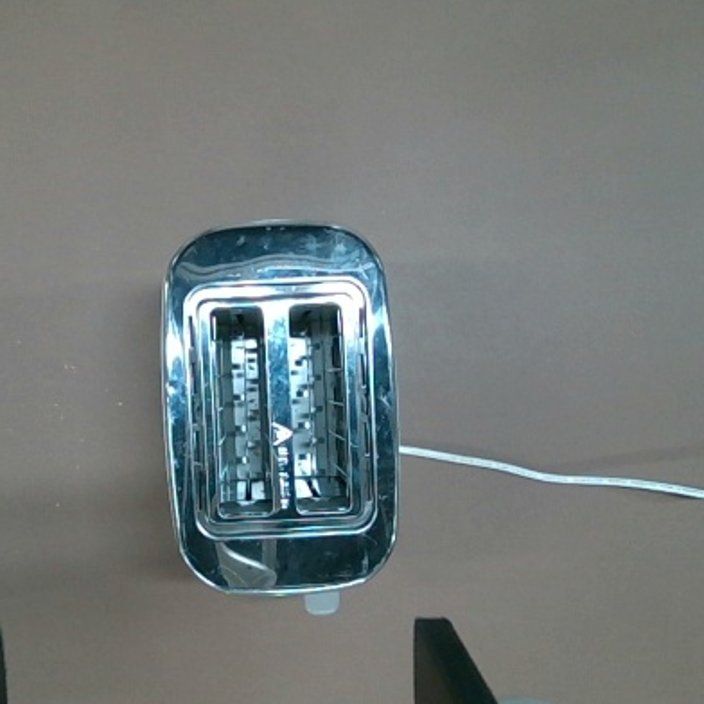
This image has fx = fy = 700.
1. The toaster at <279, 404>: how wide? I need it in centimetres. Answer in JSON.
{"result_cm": 15.5}
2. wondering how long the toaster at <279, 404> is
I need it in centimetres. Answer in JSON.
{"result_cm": 24.6}
